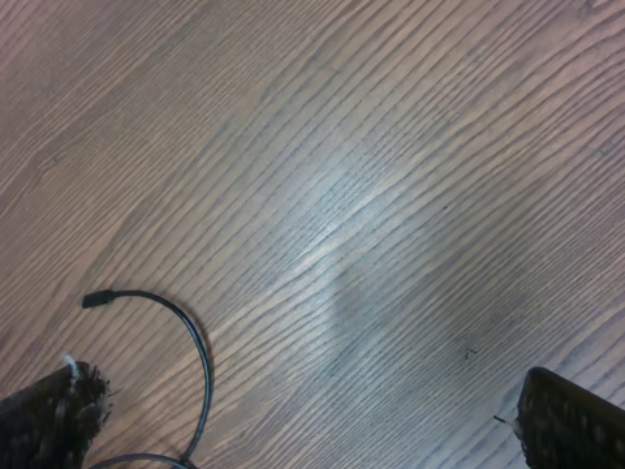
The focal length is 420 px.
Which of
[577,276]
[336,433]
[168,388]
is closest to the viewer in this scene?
[577,276]

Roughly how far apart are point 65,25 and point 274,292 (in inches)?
11.72

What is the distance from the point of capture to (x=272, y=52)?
0.330m

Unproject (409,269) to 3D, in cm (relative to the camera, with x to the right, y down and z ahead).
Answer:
(7.0, 2.5, 30.3)

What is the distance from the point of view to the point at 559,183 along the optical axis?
286 millimetres

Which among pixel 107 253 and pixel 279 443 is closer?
pixel 279 443

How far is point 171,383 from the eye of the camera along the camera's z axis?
0.335m

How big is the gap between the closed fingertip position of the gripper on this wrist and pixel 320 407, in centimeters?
23.6

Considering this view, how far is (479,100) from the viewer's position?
298 mm

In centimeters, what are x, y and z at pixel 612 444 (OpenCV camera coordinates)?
(4.8, 3.4, 6.7)

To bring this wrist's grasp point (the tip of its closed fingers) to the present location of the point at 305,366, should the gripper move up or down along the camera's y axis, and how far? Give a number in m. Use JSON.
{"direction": "down", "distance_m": 0.064}

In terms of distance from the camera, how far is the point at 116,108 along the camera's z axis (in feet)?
1.163

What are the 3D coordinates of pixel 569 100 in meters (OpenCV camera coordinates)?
(0.177, -0.092, 0.287)

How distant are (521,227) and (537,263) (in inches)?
1.06

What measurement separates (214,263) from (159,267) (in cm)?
4.7

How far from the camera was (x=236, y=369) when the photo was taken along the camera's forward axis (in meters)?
0.325

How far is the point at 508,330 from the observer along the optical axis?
0.948 feet

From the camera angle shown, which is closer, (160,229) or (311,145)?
(311,145)

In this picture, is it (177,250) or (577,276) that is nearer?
(577,276)

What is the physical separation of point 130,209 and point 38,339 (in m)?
0.139

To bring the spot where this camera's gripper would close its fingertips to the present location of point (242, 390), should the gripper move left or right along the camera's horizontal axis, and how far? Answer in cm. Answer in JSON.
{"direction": "left", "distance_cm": 5.4}

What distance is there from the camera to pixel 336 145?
0.317 m

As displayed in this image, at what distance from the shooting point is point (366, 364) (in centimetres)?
30.6

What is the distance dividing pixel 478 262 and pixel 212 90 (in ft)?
0.794

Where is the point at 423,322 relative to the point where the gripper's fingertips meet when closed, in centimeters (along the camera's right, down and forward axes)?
(7.9, 2.8, 20.5)

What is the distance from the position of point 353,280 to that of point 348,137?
0.107 meters

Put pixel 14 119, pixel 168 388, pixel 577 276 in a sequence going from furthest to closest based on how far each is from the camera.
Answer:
pixel 14 119, pixel 168 388, pixel 577 276
